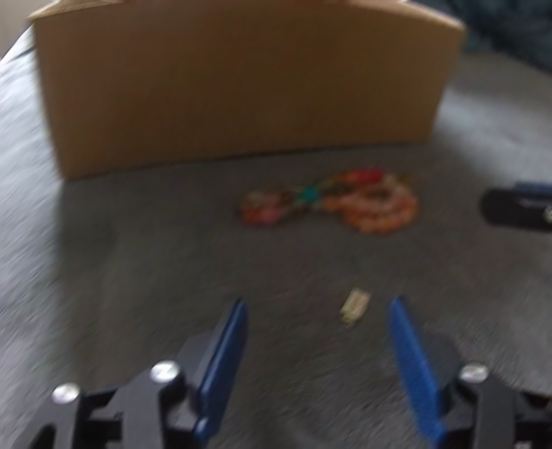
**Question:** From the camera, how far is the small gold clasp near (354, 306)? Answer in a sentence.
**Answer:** The small gold clasp near (354, 306) sits 152 millimetres from the camera.

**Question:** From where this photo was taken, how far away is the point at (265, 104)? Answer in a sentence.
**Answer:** The point at (265, 104) is at a depth of 208 millimetres.

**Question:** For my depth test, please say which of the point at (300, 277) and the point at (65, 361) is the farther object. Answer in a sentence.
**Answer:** Between the point at (300, 277) and the point at (65, 361), the more distant from the lens is the point at (300, 277).

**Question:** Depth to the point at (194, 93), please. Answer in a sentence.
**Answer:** The point at (194, 93) is at a depth of 189 millimetres.

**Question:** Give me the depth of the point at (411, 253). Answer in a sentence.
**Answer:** The photo places the point at (411, 253) at a depth of 179 millimetres.

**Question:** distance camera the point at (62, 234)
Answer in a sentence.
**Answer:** The point at (62, 234) has a depth from the camera of 173 millimetres.

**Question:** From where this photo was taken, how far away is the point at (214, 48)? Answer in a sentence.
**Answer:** From the lens, the point at (214, 48) is about 172 millimetres away.

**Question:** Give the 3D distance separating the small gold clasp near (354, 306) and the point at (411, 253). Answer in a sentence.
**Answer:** distance from the small gold clasp near (354, 306) to the point at (411, 253) is roughly 51 millimetres

